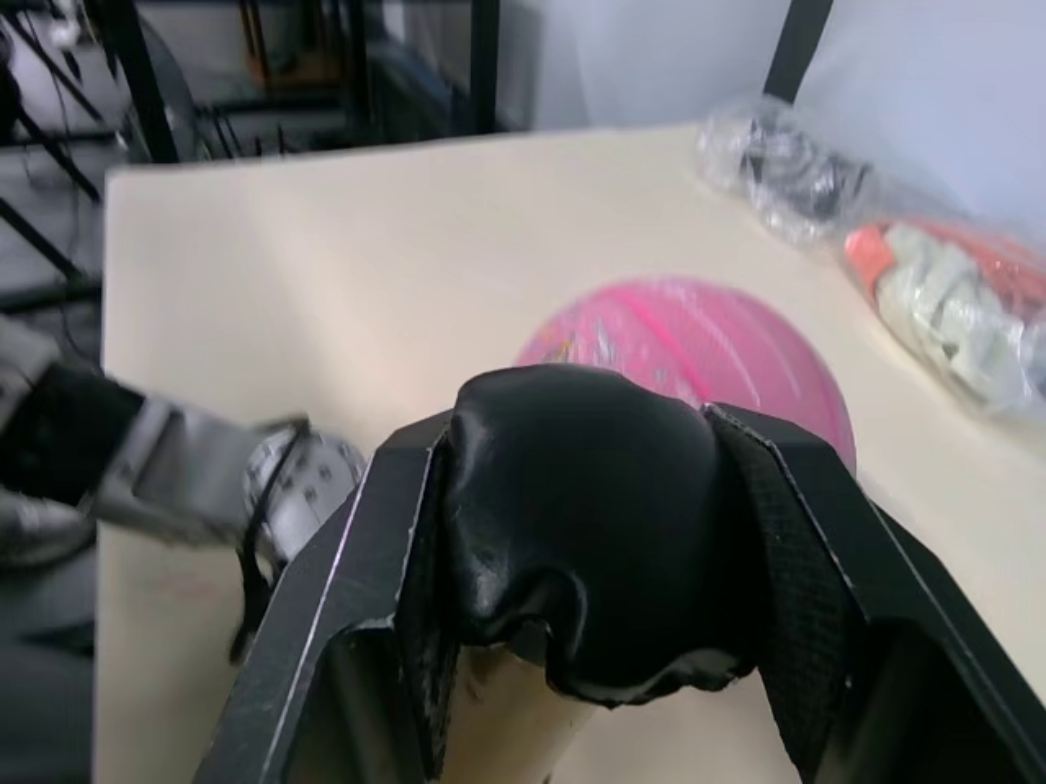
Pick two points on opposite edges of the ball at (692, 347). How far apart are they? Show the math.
Actual size ~ 13.4 cm
Opposite edges: (567, 307), (842, 396)
Size in the image = sqrt((842 - 567)**2 + (396 - 307)**2) = 289 px
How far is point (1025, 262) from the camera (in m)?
0.588
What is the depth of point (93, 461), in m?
0.266
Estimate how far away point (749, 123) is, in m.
0.770
